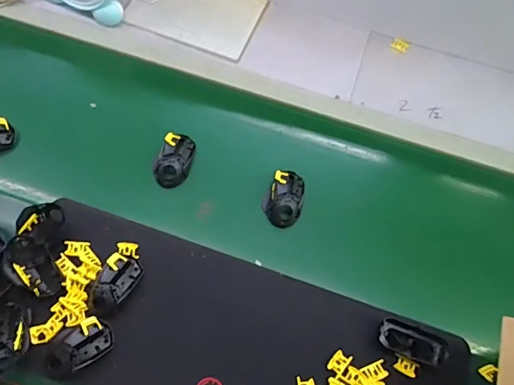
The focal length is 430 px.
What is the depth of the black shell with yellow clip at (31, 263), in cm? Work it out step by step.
Endpoints: (31, 236), (31, 293)
True span ≈ 10.0 cm
Span in pixels = 293 - 236 = 57 px
Depth = focal length × true span / span in pixels = 430 × 10.0 / 57 = 75.4 cm
